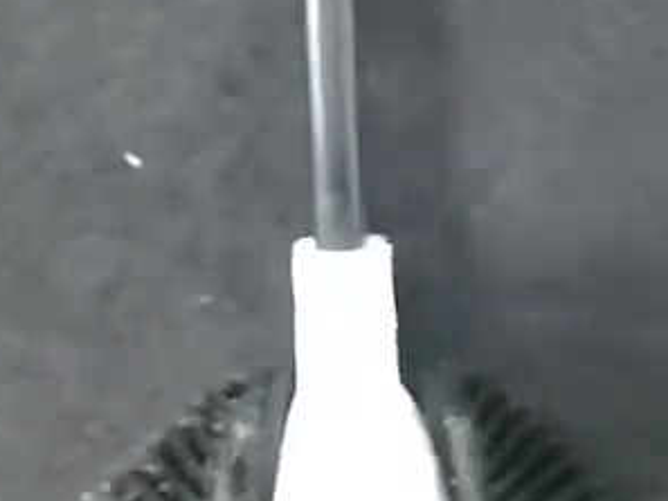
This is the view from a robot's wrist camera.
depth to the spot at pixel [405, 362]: 127 millimetres
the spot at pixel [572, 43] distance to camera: 108 millimetres
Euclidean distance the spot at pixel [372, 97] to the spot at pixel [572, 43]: 23 millimetres
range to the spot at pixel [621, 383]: 125 millimetres
